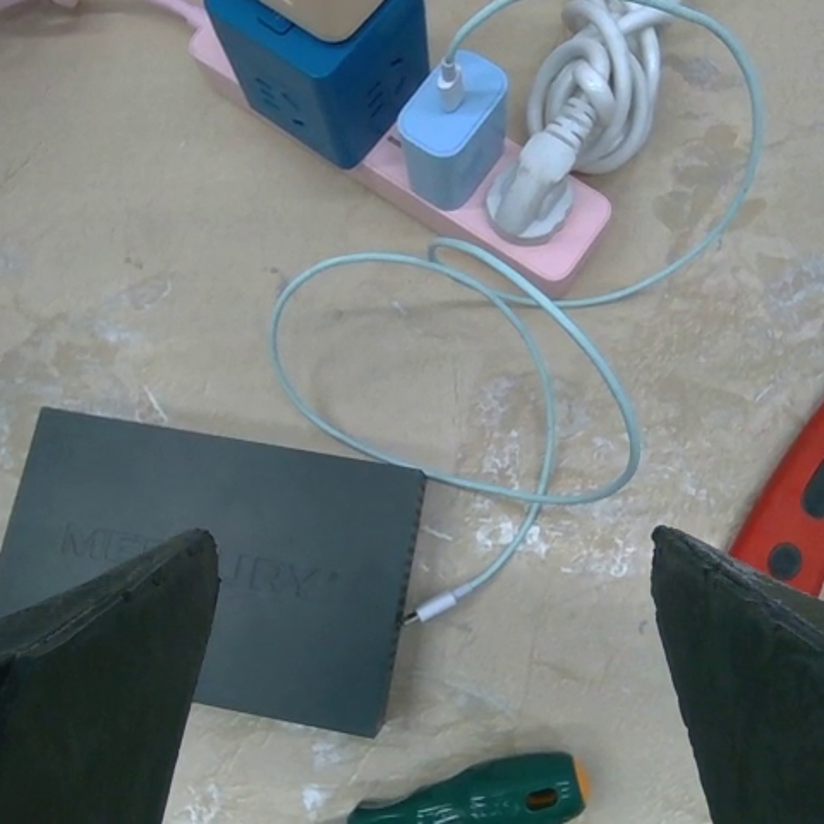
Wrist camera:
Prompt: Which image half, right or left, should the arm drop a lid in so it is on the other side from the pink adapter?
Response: Left

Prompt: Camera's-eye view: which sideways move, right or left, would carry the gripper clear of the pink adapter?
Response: Left

